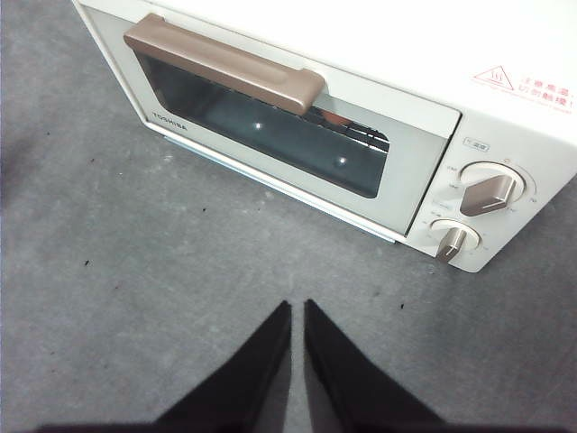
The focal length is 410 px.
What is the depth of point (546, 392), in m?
0.327
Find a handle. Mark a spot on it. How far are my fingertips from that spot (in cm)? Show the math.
Where the fingertips would meet: at (298, 312), depth ≈ 12.3 cm
Handle: at (281, 86), depth ≈ 24.1 cm
Ahead = object depth - fingertip depth = 24.1 - 12.3 = 11.8 cm
Right of the fingertips ≈ -0.9 cm
Down from the fingertips ≈ -10.6 cm
Straight-line distance = sqrt(ahead^2 + right^2 + down^2) = sqrt(11.8^2 + (-0.9)^2 + (-10.6)^2) = 15.9 cm
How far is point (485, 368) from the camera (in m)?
0.337
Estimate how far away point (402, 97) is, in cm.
22.7
